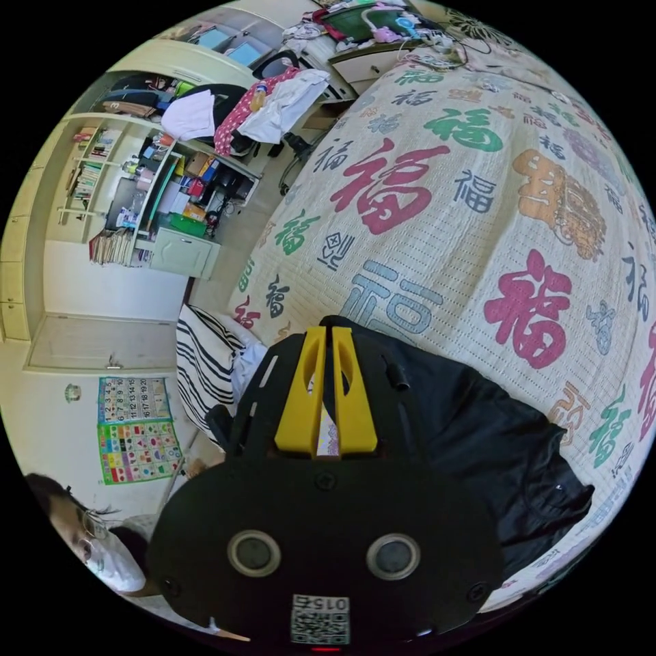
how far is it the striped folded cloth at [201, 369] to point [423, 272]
0.477 m
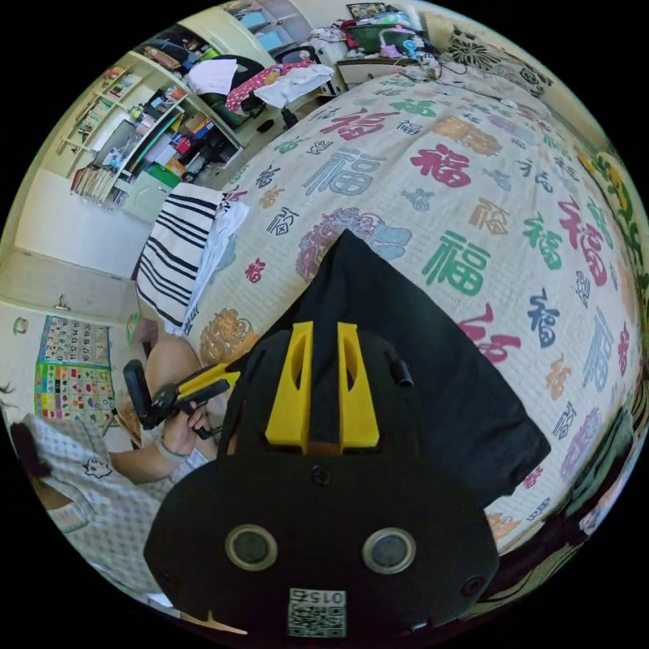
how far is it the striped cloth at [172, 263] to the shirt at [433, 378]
0.572 m
